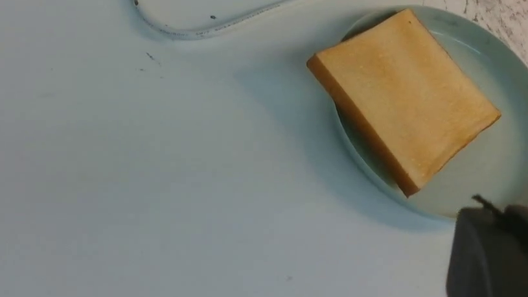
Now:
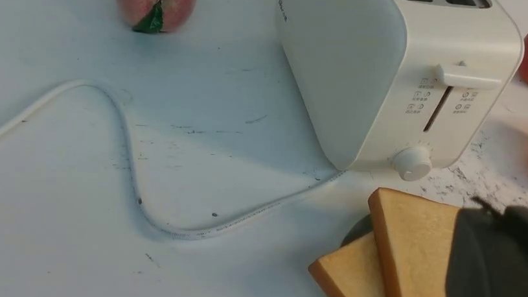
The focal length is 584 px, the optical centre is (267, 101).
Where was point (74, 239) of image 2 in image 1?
[73, 38]
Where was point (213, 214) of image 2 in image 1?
[211, 17]
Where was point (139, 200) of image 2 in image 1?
[135, 2]
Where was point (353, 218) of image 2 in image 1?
[354, 19]
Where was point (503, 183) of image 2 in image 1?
out of view
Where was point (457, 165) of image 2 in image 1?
out of view
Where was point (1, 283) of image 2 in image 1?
[5, 78]
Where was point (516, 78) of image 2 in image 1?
out of view
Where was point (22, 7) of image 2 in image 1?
out of view
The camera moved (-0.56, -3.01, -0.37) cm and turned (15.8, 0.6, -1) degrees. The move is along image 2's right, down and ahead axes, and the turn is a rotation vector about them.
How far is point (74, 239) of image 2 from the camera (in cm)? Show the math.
Same point in image 1: (73, 38)
Lens distortion: small
Corrected for the turn = (73, 38) rotated by (-15.8, -0.6, 1) degrees = (64, 197)
Shift in y = 197 − 239 = -42 px
Pixels from centre = 197 − 101 = 96 px
Depth = (focal length × move down − pixels from centre × move ahead) / shift = (584 × (-3.01) − 96 × (-0.37)) / (-42) = (-1757.84 − (-35.52)) / (-42) = -1722.32 / (-42) = 41.0 cm
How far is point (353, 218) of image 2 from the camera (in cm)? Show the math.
Same point in image 1: (354, 19)
Lens distortion: small
Corrected for the turn = (354, 19) rotated by (-15.8, -0.6, 1) degrees = (348, 183)
Shift in y = 183 − 218 = -35 px
Pixels from centre = 183 − 101 = 82 px
Depth = (focal length × move down − pixels from centre × move ahead) / shift = (584 × (-3.01) − 82 × (-0.37)) / (-35) = (-1757.84 − (-30.34)) / (-35) = -1727.5 / (-35) = 49.4 cm
